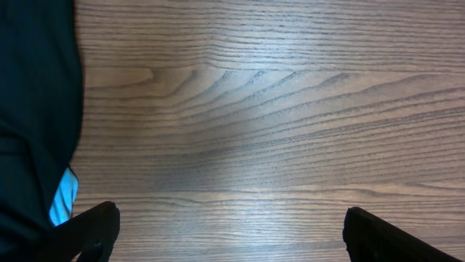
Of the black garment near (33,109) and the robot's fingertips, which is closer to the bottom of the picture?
The robot's fingertips.
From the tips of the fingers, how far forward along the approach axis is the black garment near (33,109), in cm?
11.1 cm.
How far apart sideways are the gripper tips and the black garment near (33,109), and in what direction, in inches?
Left 6.5 in.
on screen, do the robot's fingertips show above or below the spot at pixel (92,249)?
Above.
